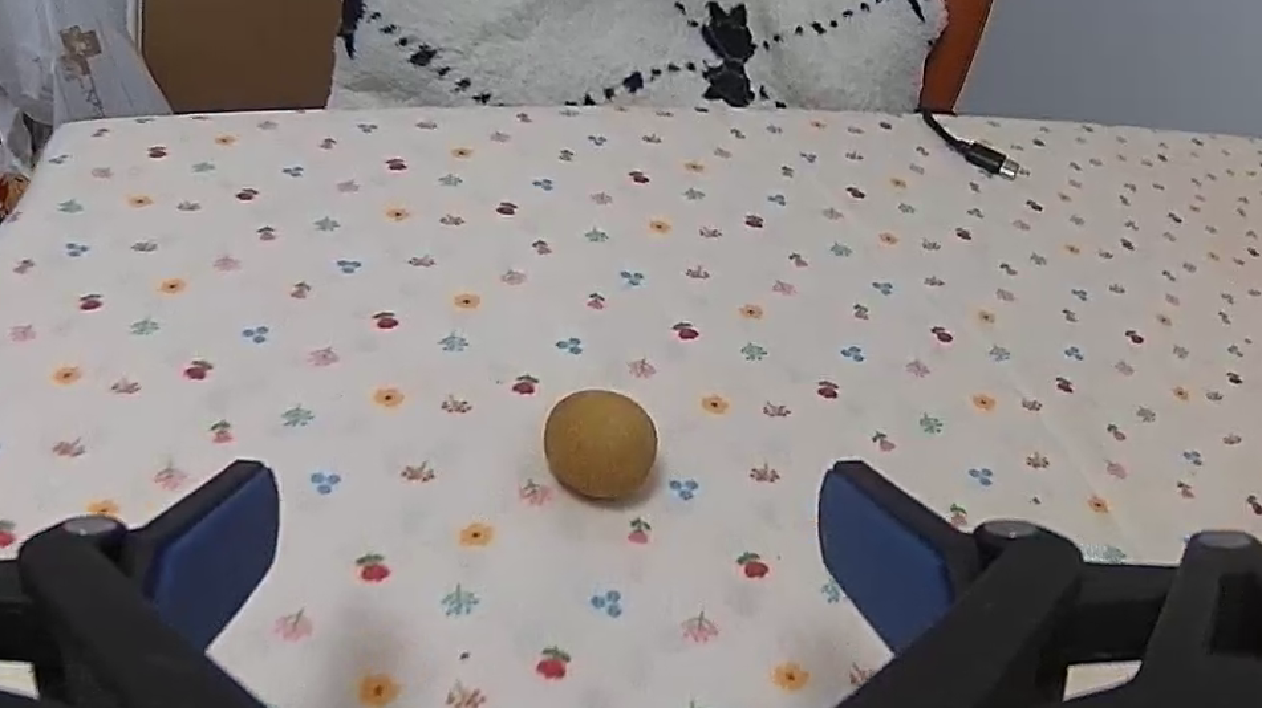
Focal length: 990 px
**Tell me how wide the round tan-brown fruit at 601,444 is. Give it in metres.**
0.027

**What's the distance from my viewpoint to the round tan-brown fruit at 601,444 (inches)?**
9.0

